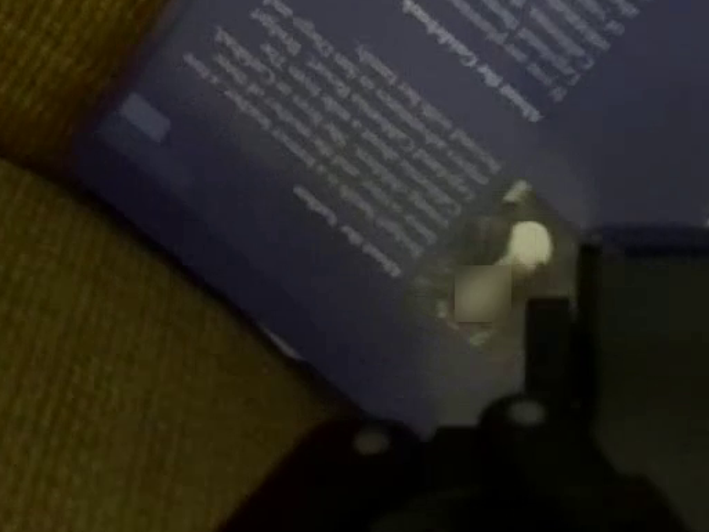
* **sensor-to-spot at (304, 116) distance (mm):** 289
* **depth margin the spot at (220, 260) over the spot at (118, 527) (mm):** 67
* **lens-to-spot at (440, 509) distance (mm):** 116
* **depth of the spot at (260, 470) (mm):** 276
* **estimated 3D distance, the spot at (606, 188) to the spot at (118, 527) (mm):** 151
